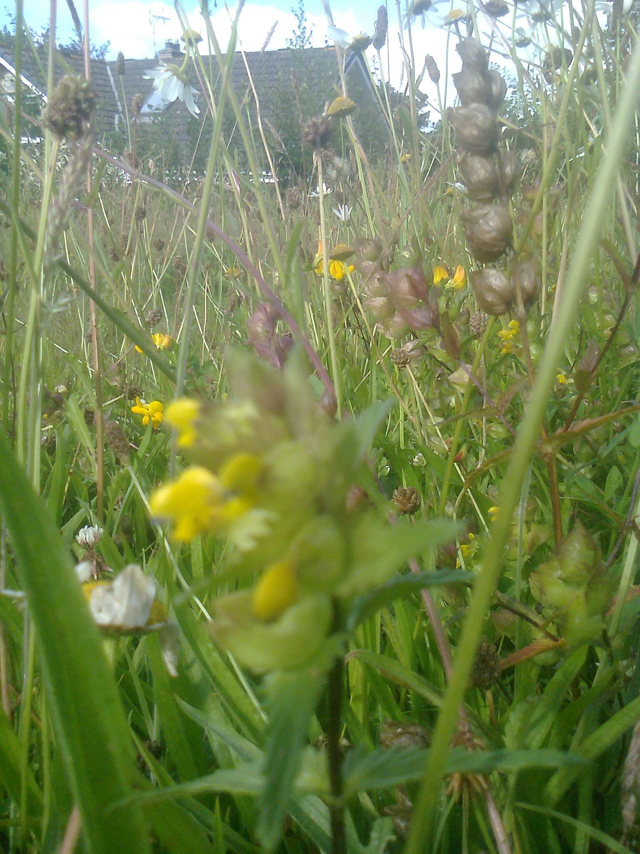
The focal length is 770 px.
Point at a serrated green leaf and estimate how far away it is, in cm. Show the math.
Position in the image: (285, 743)
Opposite edges: (266, 847), (300, 669)
Size in pixels = √((300 − 266)² + (847 − 669)²) = 181 px
Physical size ≈ 2.5 cm
Depth = focal length × physical size ÷ size in pixels = 770 × 2.5 ÷ 181 = 10.6 cm
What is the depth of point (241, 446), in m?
0.111
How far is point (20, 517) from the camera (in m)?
0.129
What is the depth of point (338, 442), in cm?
10.6
